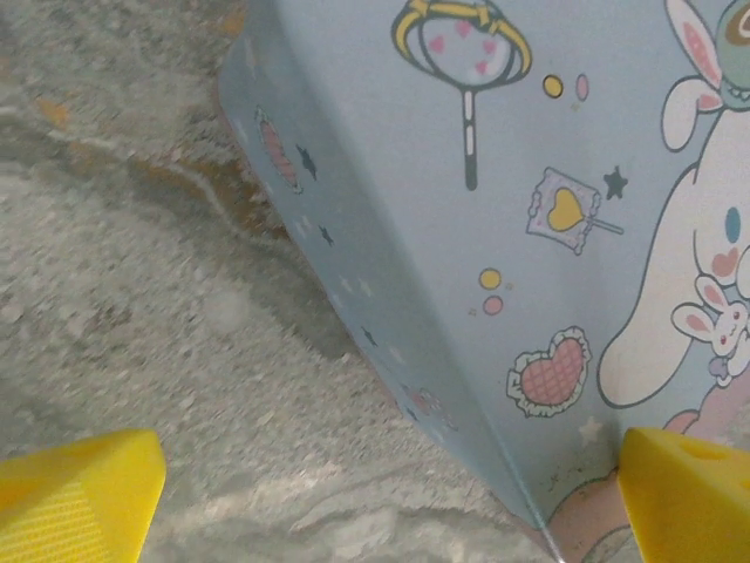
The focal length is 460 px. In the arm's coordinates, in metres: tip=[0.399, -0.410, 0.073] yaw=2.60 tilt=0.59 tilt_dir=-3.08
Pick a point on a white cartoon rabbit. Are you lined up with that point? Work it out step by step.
White cartoon rabbit: at (701, 237)
Spot straight below the gripper: (296, 374)
Gap right in the image ≈ 0.056 m
Gap up in the image ≈ 0.043 m
Image right, in the arm's axes = (cos(yaw), sin(yaw)) = (cos(2.60), sin(2.60)) = (-0.857, 0.516)
Image up, in the arm's axes = (-sin(yaw), cos(yaw)) = (-0.516, -0.857)
Move = gap right × image right + gap up × image up = 0.056 × (-0.857, 0.516) + 0.043 × (-0.516, -0.857) = (-0.070, -0.008) m
Goal = tip + move = (0.399, -0.410) + (-0.070, -0.008) = (0.329, -0.418) m
Distance to move = √((-0.070)² + (-0.008)²) = 0.070 m
Lined up (within 0.02 m)? 0.070 ≥ 0.02, so no
